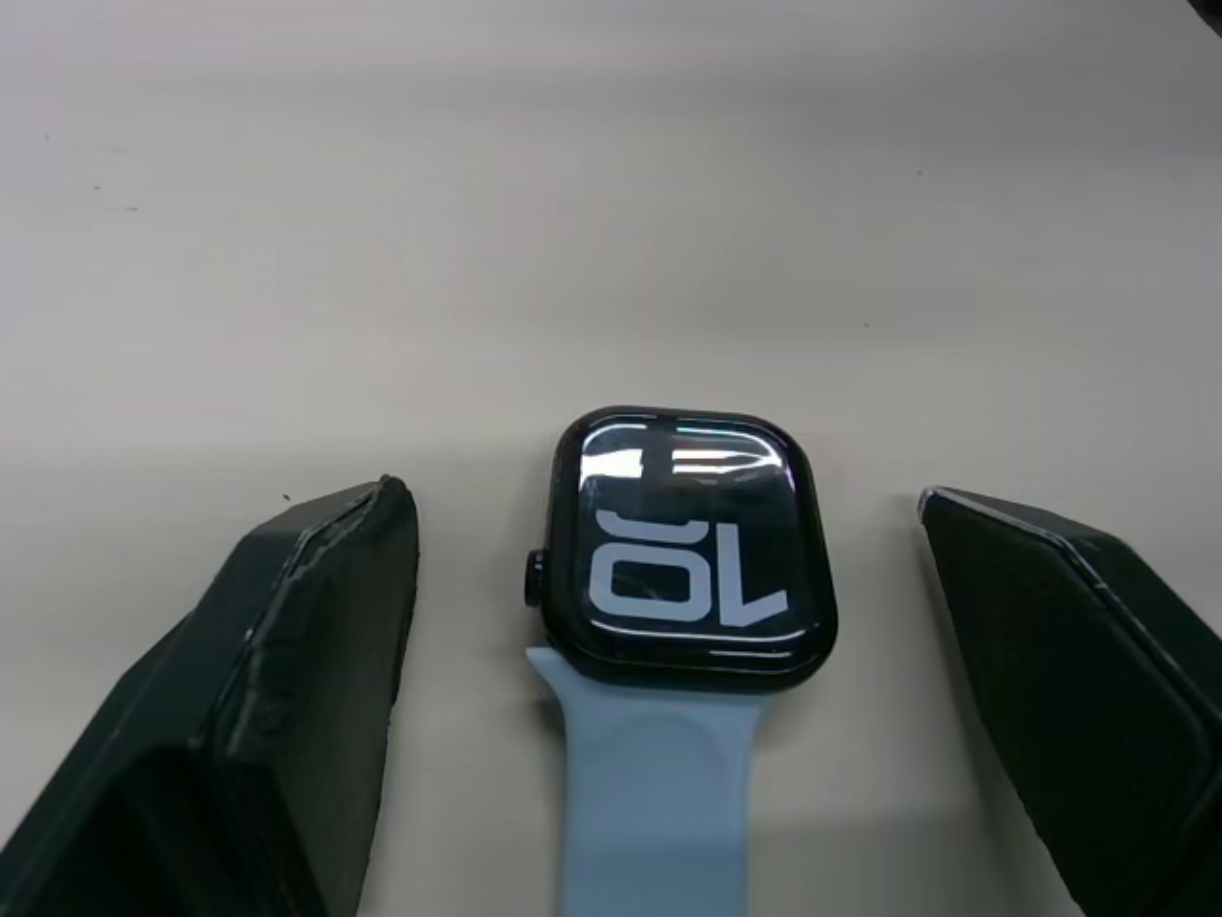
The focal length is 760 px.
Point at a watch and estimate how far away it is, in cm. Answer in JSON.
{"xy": [680, 574], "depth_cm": 9.1}
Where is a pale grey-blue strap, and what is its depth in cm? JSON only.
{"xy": [659, 759], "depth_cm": 8.5}
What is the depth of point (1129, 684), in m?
0.063
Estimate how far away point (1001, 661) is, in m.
0.081
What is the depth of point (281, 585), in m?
0.065
